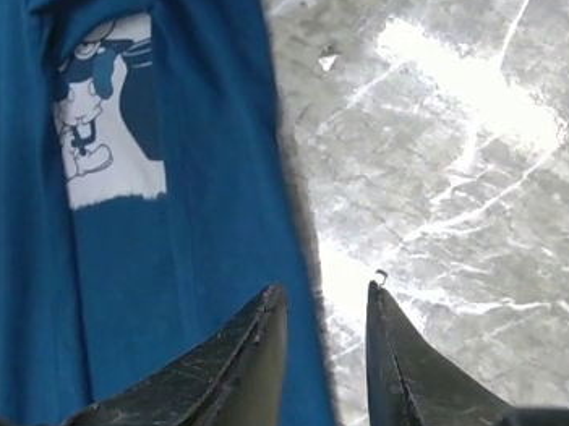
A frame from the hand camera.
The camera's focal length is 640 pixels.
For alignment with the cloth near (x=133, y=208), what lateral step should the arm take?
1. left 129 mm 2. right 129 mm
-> 1
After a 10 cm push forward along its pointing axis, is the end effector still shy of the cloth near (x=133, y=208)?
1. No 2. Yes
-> 2
